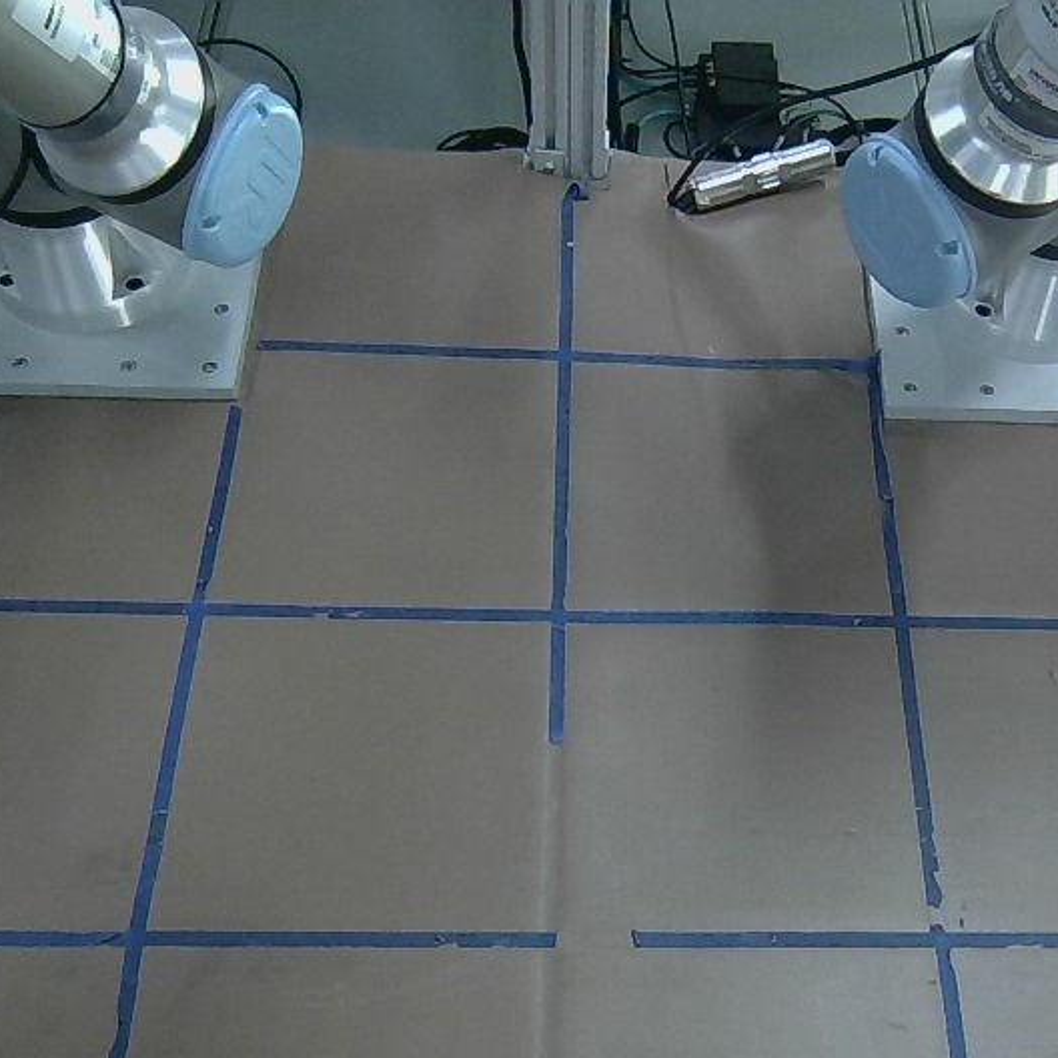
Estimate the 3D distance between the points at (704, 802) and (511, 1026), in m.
0.191
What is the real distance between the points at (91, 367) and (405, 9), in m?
1.619
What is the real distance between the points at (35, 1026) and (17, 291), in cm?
57.3
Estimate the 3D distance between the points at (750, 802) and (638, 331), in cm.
42.1
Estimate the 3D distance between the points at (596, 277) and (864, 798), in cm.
51.0
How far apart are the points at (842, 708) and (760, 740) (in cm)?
6.2
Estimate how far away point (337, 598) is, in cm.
96.8
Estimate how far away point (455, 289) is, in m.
1.122
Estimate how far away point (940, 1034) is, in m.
0.834
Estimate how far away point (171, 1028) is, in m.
0.815
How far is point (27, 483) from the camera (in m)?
1.003
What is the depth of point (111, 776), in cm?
89.7
